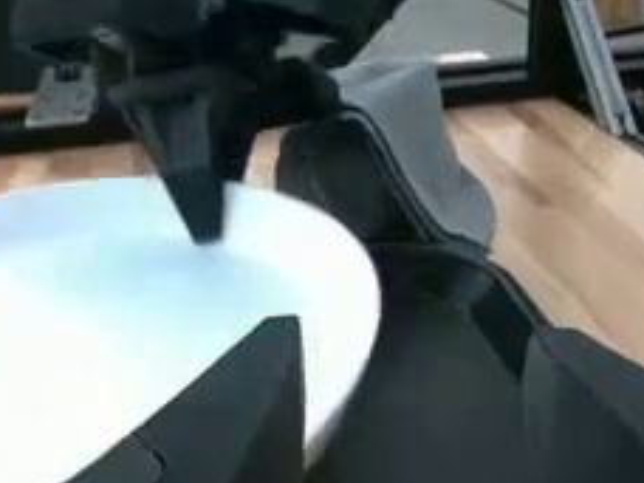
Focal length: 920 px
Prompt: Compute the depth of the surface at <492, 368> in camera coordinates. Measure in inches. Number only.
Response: 16.5

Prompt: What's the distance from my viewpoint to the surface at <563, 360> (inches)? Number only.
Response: 3.7

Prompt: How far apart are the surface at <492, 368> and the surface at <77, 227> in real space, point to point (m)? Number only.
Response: 0.200

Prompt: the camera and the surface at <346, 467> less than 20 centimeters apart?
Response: nope

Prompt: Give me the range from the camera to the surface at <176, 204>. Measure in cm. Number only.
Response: 41.1

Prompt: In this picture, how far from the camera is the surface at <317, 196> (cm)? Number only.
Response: 55.3

